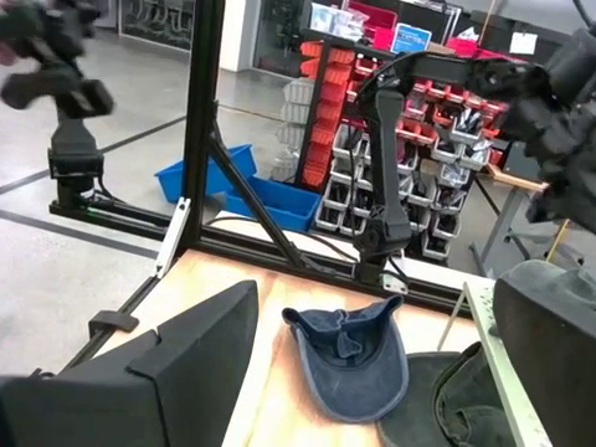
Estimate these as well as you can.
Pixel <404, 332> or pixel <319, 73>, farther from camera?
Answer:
pixel <319, 73>
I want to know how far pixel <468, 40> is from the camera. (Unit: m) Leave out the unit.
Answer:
2.16
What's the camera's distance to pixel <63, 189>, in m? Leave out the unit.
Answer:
0.83
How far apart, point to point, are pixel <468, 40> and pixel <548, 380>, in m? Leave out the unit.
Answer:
2.50
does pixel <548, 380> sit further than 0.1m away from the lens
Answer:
No
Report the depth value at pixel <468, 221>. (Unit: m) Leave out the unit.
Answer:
3.65
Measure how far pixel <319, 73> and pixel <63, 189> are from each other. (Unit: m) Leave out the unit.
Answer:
2.31
